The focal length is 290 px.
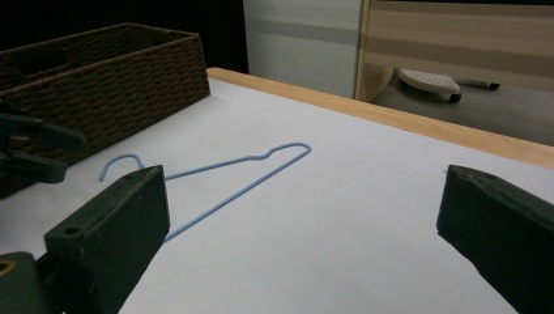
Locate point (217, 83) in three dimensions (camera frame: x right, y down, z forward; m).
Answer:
(-0.132, -0.165, 0.636)

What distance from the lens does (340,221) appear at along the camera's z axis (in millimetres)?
303

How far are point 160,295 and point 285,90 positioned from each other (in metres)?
0.47

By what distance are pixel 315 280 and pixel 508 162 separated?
0.976 feet

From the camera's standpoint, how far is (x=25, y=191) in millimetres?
379

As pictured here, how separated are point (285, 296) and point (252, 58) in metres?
1.76

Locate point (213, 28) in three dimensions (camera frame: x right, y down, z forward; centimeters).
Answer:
(-31.5, -64.3, 141.6)

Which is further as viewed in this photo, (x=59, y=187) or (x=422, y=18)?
(x=422, y=18)

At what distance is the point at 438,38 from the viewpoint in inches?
48.01

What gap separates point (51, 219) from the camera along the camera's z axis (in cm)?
33.5

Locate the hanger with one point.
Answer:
[248, 187]

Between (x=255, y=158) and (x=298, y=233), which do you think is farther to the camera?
(x=255, y=158)

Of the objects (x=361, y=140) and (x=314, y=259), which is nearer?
(x=314, y=259)

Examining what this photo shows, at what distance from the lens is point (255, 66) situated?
185.6 centimetres

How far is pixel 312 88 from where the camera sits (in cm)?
169.8

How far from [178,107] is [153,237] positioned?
484 millimetres

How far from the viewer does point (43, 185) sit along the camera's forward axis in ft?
1.27

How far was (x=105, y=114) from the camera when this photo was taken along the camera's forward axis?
1.407ft
